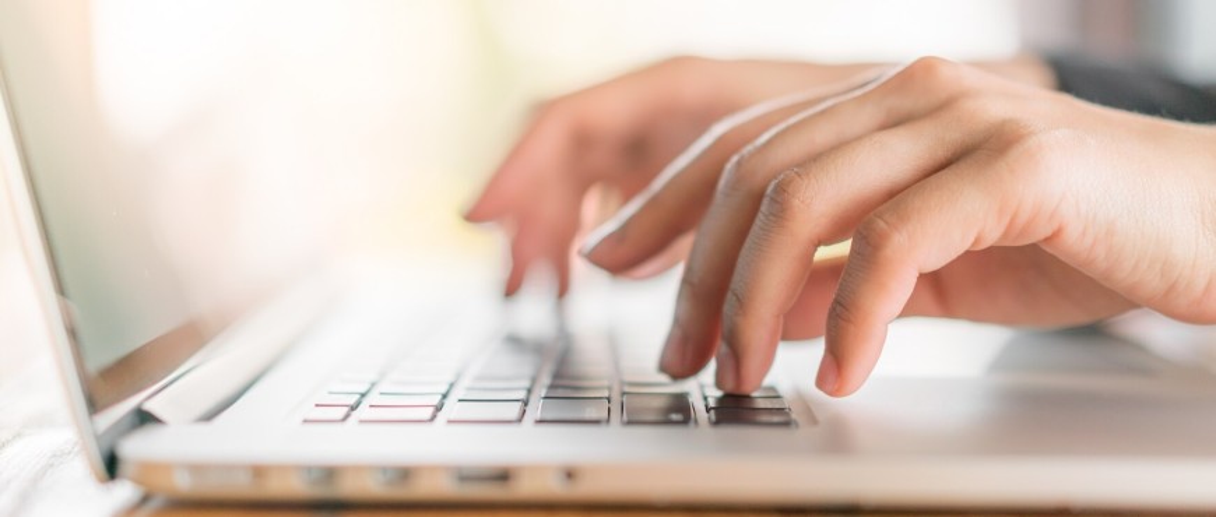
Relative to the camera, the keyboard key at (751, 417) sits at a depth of 32 cm.
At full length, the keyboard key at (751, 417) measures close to 2 cm.
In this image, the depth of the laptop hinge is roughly 37 cm.
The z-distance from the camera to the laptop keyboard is 35 cm.
